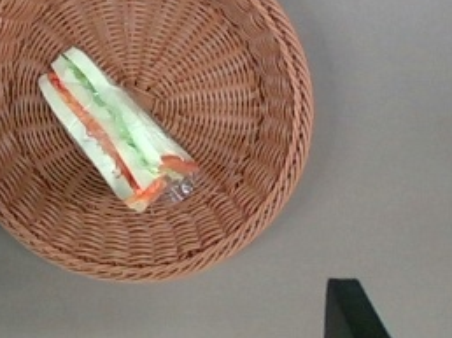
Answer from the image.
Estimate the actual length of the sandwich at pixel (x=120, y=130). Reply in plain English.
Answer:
around 6.1 in
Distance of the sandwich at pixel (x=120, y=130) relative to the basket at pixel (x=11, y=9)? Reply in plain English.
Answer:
Somewhere around 5.3 in.
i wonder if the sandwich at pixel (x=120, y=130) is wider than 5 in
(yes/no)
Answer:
no
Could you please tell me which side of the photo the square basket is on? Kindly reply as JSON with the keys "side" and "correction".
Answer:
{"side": "left", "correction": "The basket is round, not square."}
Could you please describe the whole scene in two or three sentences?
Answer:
A round, reddish-brown wicker basket sits on a plain grey surface, partly cut off by the edges of the photo. Inside it lies a sandwich with green and orange-red fillings, which seems to be in clear wrapping. A dark object, probably part of the gripper, shows at the bottom right edge.
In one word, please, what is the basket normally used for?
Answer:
Holding
